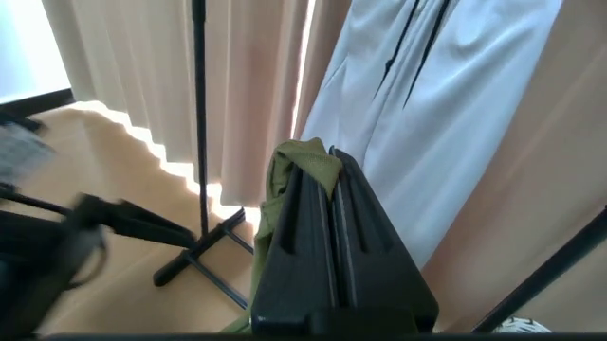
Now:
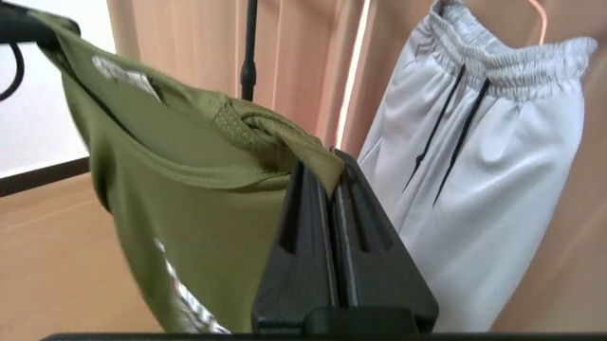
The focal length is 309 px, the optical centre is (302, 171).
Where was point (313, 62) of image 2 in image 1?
out of view
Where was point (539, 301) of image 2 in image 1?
[488, 211]
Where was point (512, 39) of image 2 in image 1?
out of view
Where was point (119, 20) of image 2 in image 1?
out of view
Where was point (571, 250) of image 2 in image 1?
[521, 161]
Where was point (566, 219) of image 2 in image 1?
[520, 131]
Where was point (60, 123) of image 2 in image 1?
out of view
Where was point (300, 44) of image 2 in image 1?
out of view
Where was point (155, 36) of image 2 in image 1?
out of view
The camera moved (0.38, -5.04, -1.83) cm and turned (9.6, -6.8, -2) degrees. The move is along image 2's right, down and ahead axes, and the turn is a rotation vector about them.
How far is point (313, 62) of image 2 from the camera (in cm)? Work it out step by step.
In image 1: out of view, so can't triangulate
Depth ≈ 66.8 cm
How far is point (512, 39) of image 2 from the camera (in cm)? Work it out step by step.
In image 1: out of view, so can't triangulate
Depth ≈ 46.5 cm
